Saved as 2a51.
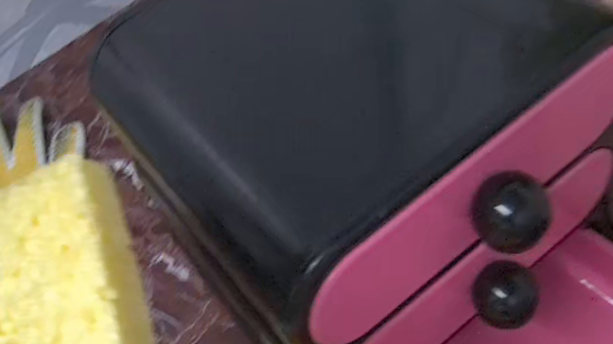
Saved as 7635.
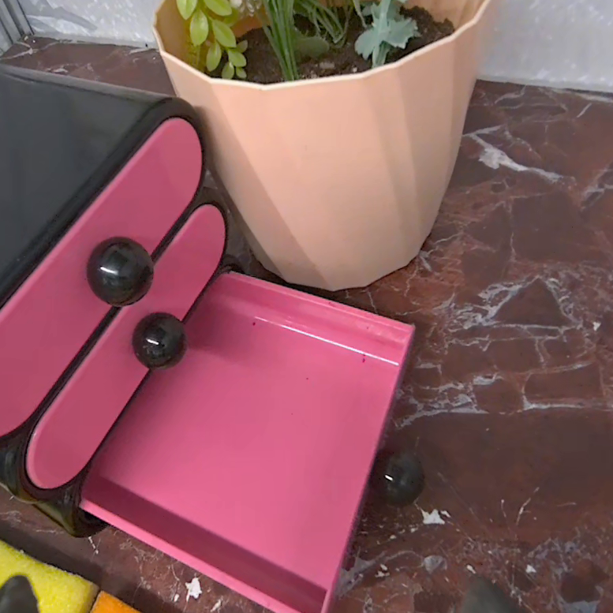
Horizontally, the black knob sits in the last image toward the left.
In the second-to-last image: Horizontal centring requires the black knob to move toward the left.
